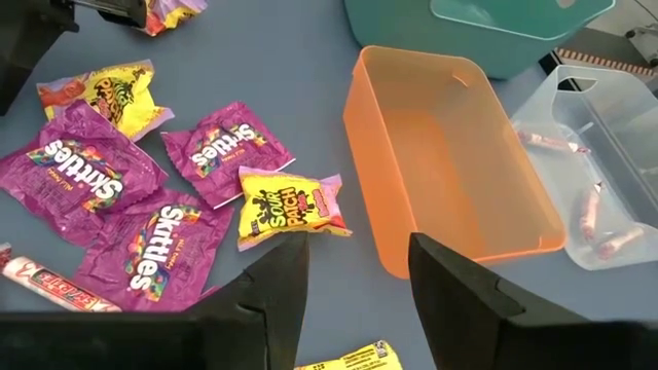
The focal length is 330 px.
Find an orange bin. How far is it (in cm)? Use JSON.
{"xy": [453, 188], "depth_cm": 31.6}
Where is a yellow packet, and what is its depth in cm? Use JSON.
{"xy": [113, 87], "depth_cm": 23.6}
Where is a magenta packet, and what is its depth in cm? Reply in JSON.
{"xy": [231, 142], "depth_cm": 25.9}
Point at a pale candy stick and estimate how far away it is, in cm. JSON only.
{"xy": [22, 270], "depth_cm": 17.9}
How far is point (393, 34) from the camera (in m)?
0.330
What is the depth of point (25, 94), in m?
0.234
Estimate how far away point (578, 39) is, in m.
2.679
